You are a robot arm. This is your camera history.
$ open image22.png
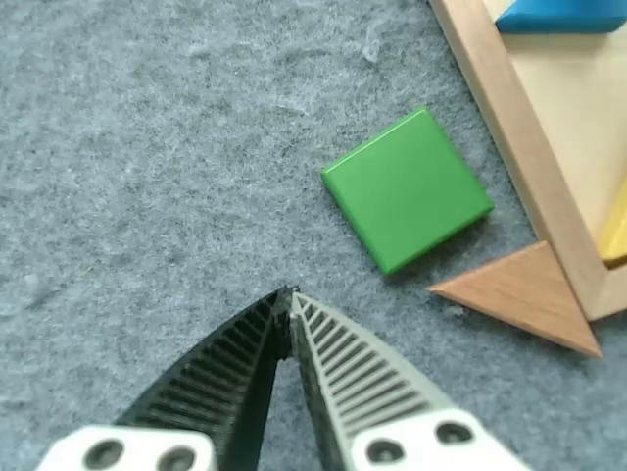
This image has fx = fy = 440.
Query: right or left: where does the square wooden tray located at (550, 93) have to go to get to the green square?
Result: left
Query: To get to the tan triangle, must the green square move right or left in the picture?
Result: right
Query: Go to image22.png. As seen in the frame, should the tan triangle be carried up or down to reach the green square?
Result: up
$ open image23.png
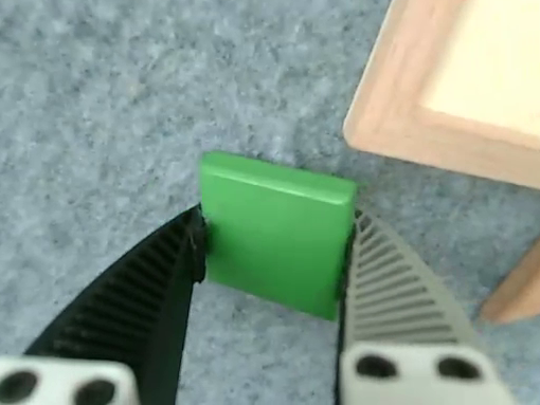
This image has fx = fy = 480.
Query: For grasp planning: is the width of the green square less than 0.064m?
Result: Yes.
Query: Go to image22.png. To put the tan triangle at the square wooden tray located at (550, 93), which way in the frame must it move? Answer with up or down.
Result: up
